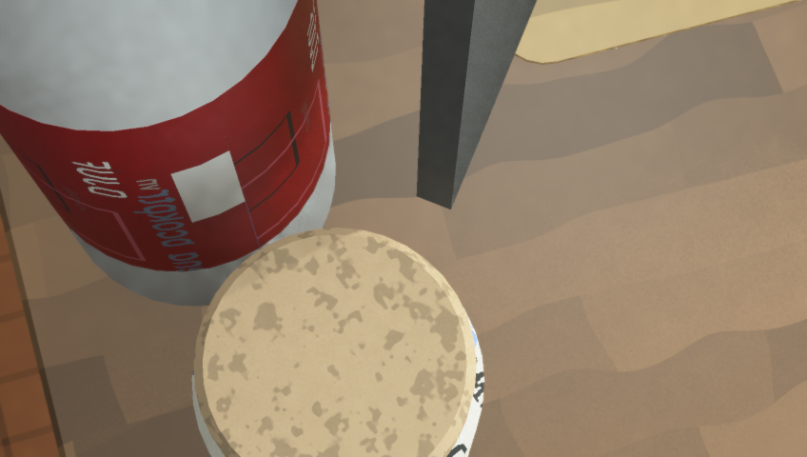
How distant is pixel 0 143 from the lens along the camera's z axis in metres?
0.470

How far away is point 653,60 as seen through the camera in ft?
1.564

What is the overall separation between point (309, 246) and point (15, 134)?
62 millimetres

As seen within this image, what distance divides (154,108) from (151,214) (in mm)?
66

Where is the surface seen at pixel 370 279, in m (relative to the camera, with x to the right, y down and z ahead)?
(-0.007, 0.010, 0.336)

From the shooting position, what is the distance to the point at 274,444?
32.8cm

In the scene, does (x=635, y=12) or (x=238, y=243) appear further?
(x=635, y=12)

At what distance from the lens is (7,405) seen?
3.859ft

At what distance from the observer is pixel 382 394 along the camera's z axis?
1.084 ft

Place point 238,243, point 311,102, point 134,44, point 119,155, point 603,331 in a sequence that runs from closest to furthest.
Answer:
point 134,44 < point 119,155 < point 311,102 < point 238,243 < point 603,331

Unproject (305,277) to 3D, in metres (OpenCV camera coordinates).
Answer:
(-0.019, 0.010, 0.336)

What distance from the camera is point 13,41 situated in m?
0.276

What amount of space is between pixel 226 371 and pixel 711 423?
0.552 feet

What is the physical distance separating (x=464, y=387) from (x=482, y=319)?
0.127 meters

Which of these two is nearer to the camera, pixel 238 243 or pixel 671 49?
pixel 238 243

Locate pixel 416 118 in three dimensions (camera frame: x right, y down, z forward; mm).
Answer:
(4, -31, 472)

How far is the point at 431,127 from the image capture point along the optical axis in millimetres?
315

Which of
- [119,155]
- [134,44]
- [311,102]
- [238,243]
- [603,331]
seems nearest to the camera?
[134,44]

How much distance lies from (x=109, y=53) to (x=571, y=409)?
0.693 ft

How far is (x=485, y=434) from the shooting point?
44.9cm

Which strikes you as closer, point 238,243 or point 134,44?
point 134,44

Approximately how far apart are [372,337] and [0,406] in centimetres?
89.2

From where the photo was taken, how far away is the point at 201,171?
0.347 m
